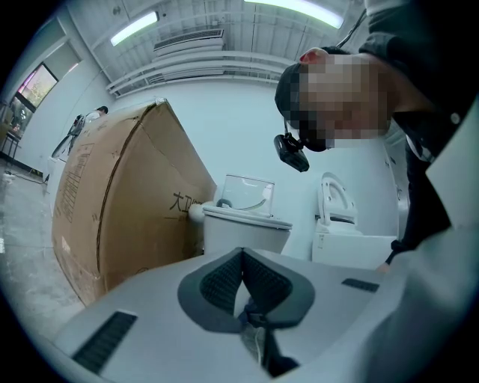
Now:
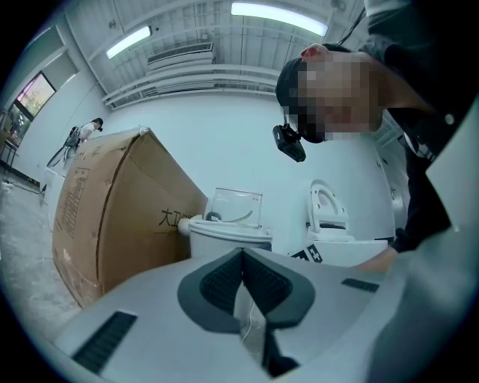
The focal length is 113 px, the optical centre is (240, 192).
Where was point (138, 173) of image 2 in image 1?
[150, 147]
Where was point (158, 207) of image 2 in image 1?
[169, 190]
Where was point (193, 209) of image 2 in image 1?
[203, 196]
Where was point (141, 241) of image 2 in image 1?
[150, 227]
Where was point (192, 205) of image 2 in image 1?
[203, 191]
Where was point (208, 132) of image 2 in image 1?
[217, 119]
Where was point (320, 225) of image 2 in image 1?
[330, 218]
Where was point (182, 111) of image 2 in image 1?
[190, 97]
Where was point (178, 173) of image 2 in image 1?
[191, 154]
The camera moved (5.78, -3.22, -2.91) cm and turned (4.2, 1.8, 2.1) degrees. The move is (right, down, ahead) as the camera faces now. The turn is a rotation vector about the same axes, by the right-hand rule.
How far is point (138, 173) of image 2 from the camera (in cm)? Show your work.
Match in image 1: (150, 147)
Lens distortion: too large to triangulate
Depth ≈ 25.8 cm
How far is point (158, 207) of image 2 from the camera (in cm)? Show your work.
Match in image 1: (169, 190)
Lens distortion: too large to triangulate
Depth ≈ 36.8 cm
